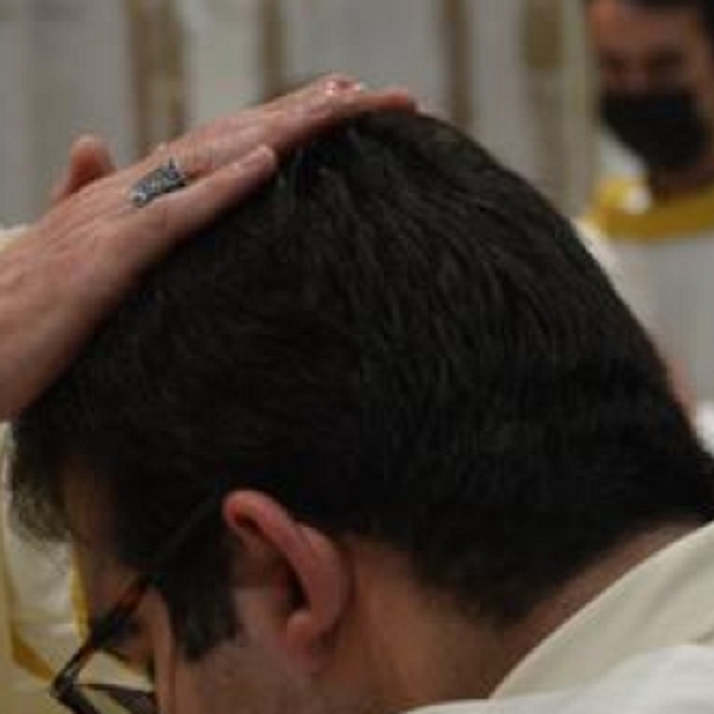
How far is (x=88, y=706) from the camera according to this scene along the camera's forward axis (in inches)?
116

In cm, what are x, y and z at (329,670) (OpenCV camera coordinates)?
(-1, 15, 260)

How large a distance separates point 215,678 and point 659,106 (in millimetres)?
5699

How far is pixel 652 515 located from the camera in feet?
8.47

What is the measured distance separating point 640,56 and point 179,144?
5.40 metres

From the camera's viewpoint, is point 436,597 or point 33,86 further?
point 33,86

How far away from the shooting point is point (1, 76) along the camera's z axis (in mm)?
8418

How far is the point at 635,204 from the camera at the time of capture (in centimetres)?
855

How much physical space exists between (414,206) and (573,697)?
0.43 m

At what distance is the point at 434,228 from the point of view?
8.77 ft

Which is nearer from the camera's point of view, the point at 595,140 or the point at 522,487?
the point at 522,487

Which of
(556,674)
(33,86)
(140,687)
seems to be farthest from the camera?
(33,86)

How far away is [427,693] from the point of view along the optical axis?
8.35 ft

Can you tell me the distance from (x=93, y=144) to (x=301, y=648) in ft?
2.59

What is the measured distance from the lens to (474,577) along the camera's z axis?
8.29ft

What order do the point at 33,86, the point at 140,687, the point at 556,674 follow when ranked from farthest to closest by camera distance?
the point at 33,86
the point at 140,687
the point at 556,674

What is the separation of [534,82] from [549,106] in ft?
0.15

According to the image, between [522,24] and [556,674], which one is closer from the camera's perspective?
[556,674]

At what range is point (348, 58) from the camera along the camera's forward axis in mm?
8689

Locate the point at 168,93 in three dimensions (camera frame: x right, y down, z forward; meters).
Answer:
(-0.29, -0.41, 8.56)

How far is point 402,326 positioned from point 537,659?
23 cm

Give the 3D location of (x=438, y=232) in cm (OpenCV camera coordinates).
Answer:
(4, -6, 267)

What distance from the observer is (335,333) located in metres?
2.60
